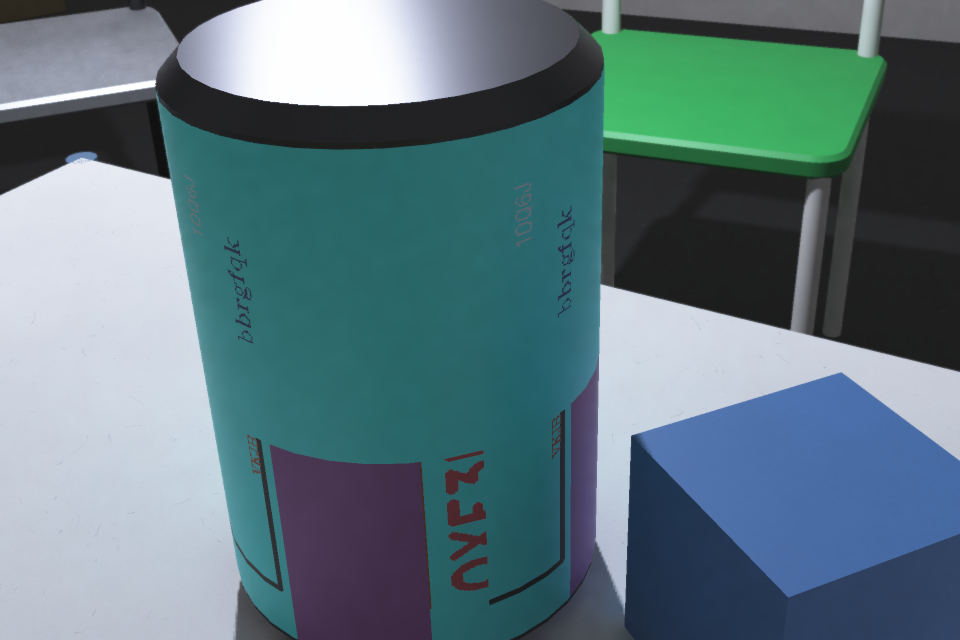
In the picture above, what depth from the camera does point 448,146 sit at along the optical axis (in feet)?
0.576

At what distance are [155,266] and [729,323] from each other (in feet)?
0.566

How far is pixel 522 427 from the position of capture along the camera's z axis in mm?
206

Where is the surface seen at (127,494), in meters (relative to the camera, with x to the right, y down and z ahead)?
(-0.080, 0.039, 0.278)

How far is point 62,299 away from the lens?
359 millimetres

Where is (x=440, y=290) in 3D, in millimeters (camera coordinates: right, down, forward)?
(-6, -4, 186)

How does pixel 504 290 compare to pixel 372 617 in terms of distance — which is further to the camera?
pixel 372 617

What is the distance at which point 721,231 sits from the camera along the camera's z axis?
7.561 ft

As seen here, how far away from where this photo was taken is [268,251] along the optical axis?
0.610 ft

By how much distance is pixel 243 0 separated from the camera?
3795 mm

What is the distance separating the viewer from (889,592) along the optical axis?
0.188 m

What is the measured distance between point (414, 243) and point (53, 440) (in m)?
0.154

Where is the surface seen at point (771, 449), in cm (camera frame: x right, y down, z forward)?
(5.0, 2.2, 20.9)

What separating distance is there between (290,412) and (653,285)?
1961 millimetres

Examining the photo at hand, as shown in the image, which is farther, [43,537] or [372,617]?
[43,537]

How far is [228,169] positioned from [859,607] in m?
0.116

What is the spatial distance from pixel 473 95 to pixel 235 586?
123mm

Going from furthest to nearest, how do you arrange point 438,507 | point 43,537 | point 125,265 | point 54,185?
1. point 54,185
2. point 125,265
3. point 43,537
4. point 438,507

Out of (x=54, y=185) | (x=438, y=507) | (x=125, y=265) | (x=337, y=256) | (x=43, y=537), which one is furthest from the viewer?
(x=54, y=185)

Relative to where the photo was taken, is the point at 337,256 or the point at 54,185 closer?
the point at 337,256

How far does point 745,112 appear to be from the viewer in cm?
156.4

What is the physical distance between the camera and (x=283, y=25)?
21.0 centimetres
